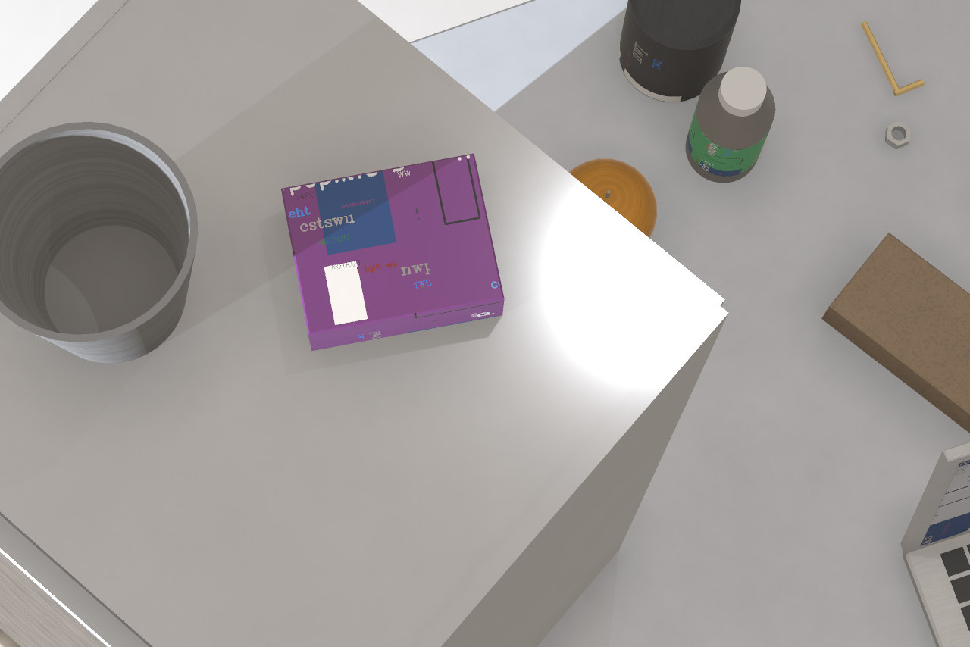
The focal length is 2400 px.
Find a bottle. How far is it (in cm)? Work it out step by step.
Position in the image: (730, 125)
Edges: (694, 112), (766, 136)
Span in pixels = √((766 - 694)² + (136 - 112)²) = 76 px
True span ≈ 5.0 cm
Depth = focal length · true span / span in pixels = 2400 · 5.0 / 76 = 157.9 cm
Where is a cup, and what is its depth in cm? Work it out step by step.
Position in the image: (95, 240)
Edges: (98, 123), (98, 361)
Span in pixels = 361 - 123 = 238 px
True span ≈ 9.9 cm
Depth = focal length · true span / span in pixels = 2400 · 9.9 / 238 = 99.8 cm
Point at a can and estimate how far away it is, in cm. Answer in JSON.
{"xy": [675, 45], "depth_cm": 158.6}
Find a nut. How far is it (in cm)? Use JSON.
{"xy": [901, 129], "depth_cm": 168.4}
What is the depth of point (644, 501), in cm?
161.8
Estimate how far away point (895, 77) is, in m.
1.698
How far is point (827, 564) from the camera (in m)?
1.610
